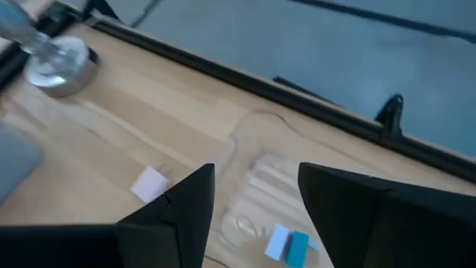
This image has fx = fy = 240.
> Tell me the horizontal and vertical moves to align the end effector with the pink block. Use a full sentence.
Before approaching the pink block, the arm must first move 0.134 meters to the left and 0.132 meters down.
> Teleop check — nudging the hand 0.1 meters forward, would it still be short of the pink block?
yes
